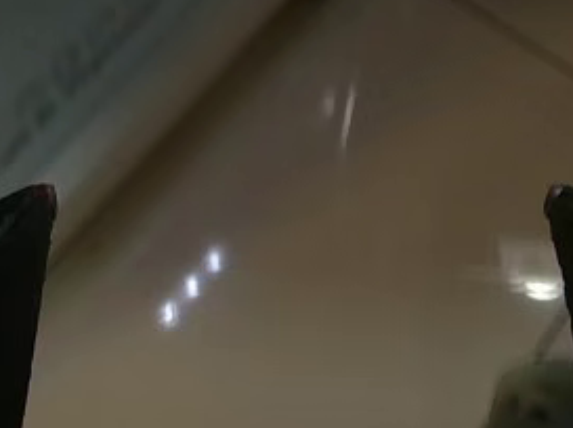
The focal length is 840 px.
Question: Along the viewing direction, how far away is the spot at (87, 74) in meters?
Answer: about 0.402 m

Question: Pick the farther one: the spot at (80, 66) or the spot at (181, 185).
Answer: the spot at (181, 185)

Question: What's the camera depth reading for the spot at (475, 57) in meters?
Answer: about 0.542 m

